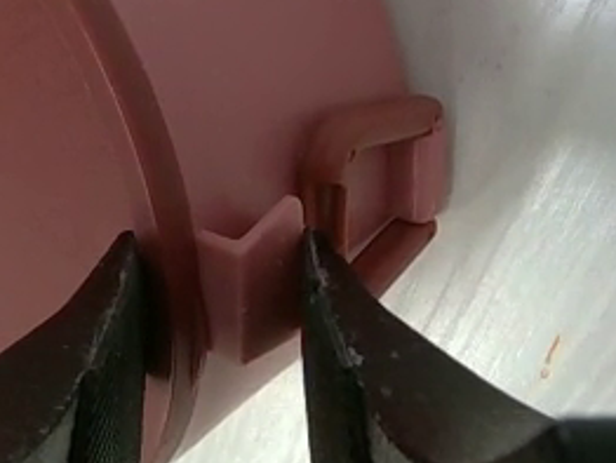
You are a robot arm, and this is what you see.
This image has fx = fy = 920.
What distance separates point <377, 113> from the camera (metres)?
About 0.148m.
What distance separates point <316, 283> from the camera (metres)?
About 0.122m.
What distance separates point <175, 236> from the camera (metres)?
About 0.125m.
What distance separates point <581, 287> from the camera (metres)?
About 0.172m.
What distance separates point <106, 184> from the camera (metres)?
About 0.146m.
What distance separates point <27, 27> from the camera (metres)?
About 0.141m.
